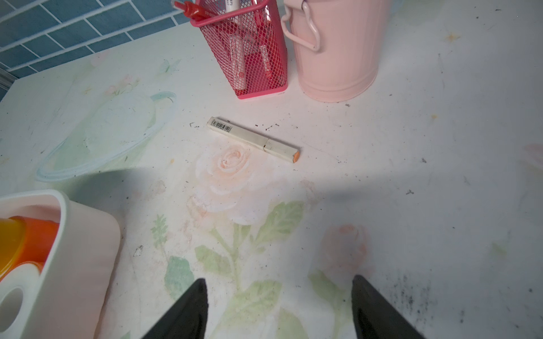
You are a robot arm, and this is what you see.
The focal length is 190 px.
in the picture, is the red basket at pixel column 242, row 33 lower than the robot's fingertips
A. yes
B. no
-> B
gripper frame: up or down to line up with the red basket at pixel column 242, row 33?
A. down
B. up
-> B
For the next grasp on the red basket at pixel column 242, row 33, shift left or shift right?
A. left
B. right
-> A
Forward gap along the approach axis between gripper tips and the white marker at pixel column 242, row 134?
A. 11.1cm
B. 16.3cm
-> B
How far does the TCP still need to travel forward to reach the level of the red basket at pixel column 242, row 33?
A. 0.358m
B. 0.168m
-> B
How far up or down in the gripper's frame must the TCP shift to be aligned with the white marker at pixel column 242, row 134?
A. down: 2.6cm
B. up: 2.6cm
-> B
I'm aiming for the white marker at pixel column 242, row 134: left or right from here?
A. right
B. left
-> B
